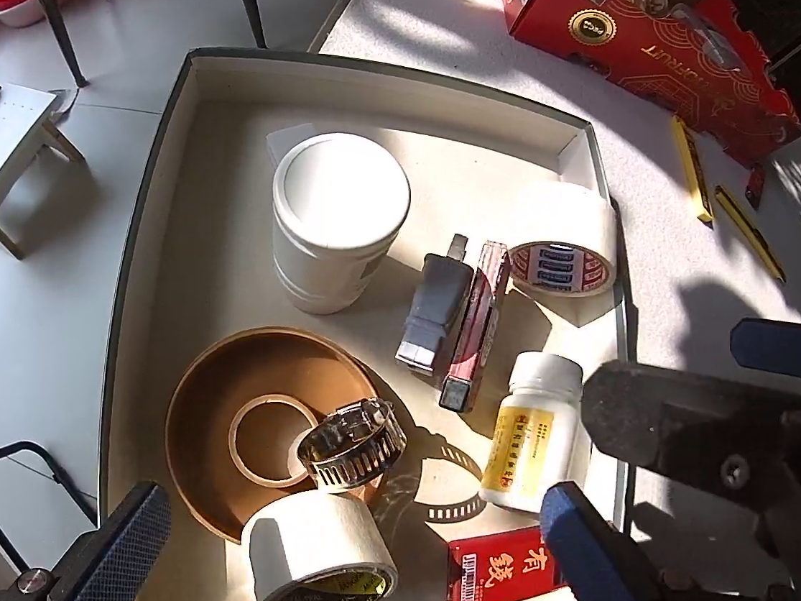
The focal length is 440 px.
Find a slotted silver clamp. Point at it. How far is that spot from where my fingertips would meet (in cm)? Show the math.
Where the fingertips would meet: at (354, 475), depth ~ 13.1 cm
Slotted silver clamp: at (353, 448), depth ~ 12.8 cm
Forward = object depth - fingertip depth = 12.8 - 13.1 = -0.3 cm
Right of the fingertips ~ 0.0 cm
Down from the fingertips ~ -0.9 cm
Straight-line distance = sqrt(forward**2 + right**2 + down**2) = sqrt((-0.3)**2 + 0.0**2 + (-0.9)**2) = 0.9 cm
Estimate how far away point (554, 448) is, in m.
0.15
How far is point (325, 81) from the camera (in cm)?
17.9
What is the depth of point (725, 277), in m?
0.24
